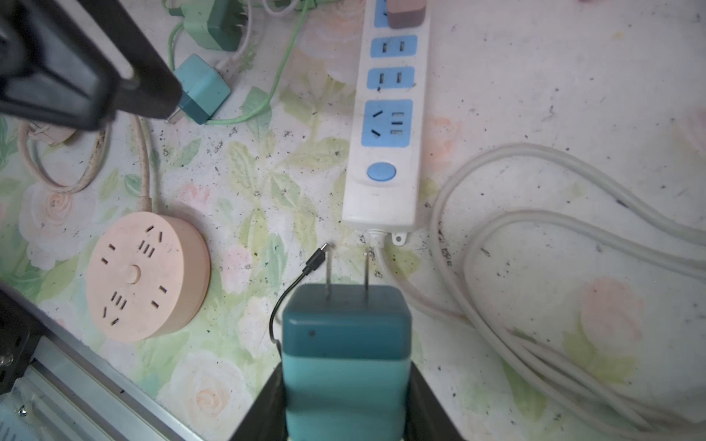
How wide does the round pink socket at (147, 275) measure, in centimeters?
10.7 cm.
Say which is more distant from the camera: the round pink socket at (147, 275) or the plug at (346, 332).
The round pink socket.
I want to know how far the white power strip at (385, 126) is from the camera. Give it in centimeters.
17.7 cm.
